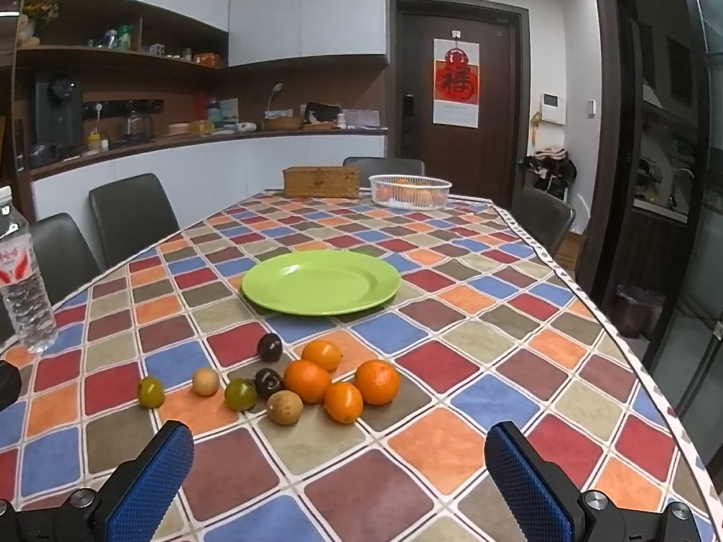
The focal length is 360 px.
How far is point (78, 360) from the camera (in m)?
0.345
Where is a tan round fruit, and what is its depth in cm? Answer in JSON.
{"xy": [284, 407], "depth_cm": 26.9}
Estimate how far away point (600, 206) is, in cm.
154.2
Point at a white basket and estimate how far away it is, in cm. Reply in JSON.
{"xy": [393, 191], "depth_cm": 97.4}
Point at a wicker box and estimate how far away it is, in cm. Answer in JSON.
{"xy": [300, 181], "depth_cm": 113.5}
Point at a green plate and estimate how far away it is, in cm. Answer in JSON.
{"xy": [310, 282], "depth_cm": 51.5}
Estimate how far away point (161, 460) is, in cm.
8.5
